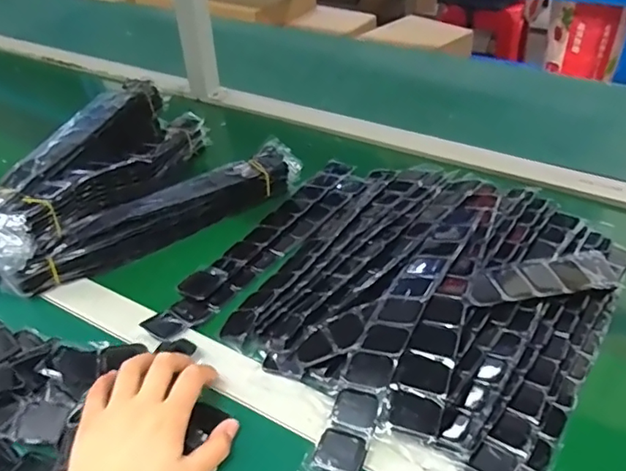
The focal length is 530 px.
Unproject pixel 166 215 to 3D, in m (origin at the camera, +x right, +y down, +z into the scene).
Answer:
(-0.163, -0.022, 0.587)

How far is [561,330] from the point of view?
0.486m

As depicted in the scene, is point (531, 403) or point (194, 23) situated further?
point (194, 23)

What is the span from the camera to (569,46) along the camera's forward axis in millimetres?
1350

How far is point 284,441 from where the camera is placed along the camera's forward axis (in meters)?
0.415

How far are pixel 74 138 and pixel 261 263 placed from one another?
27.3cm

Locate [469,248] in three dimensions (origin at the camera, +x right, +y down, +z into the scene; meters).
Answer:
(0.157, 0.013, 0.536)

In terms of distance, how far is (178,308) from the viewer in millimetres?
522

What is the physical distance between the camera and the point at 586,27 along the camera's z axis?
1.308 m

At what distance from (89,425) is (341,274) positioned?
0.265m

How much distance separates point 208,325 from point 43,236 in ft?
0.610

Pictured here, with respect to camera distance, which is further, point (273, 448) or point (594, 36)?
point (594, 36)

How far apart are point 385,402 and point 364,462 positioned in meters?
0.046

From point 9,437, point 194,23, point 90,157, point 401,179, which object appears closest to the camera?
point 9,437

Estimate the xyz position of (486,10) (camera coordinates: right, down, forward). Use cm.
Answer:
(65.4, -84.6, 201.6)

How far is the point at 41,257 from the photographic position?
1.705ft

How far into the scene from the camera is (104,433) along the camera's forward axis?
37.4cm

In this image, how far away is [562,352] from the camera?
0.467 metres

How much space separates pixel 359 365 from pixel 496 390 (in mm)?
111

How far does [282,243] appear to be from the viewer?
60.1 centimetres

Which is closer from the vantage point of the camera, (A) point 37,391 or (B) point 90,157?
(A) point 37,391

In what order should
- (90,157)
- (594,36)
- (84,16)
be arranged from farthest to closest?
1. (84,16)
2. (594,36)
3. (90,157)

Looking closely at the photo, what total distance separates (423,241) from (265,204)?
21.0 cm
